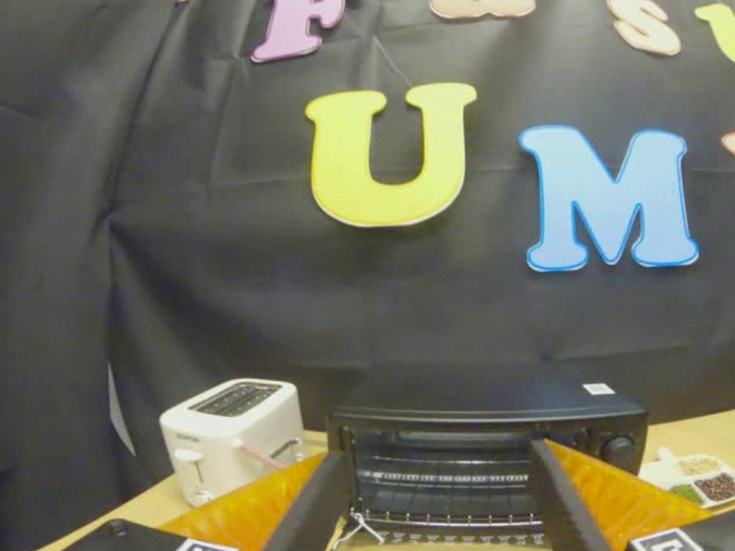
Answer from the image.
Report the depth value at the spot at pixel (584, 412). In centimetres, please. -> About 35.7 cm
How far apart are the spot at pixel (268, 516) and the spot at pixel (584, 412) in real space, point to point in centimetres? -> About 37.3 cm
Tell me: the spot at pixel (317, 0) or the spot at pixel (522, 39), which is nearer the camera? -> The spot at pixel (522, 39)
